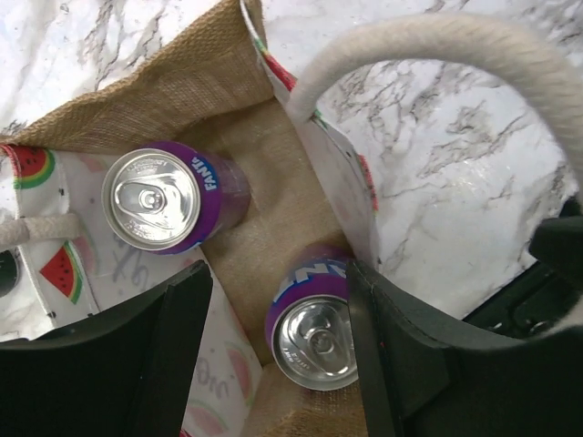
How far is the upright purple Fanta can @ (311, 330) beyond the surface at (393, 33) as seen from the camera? Approximately 10.3 cm
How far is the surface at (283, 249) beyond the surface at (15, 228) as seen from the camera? Approximately 14.9 cm
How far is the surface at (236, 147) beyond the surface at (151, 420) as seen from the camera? Approximately 20.6 cm
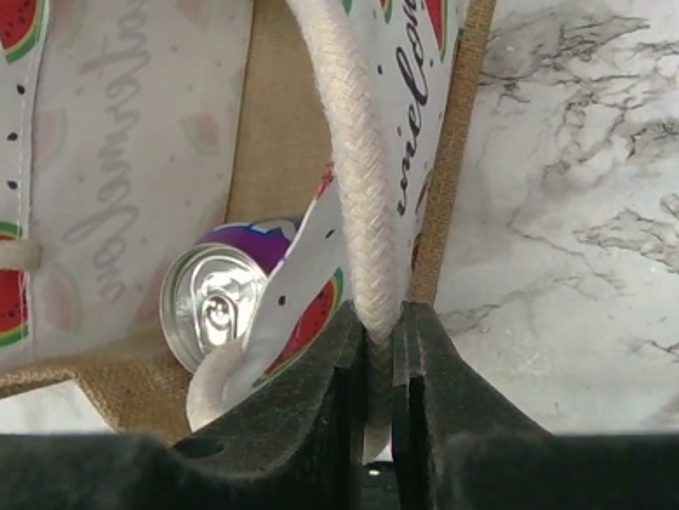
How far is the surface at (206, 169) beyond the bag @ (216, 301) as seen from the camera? Approximately 10.6 cm
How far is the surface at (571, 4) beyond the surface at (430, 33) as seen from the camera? Approximately 4.6 cm
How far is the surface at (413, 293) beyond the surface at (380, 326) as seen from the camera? Approximately 20.2 cm
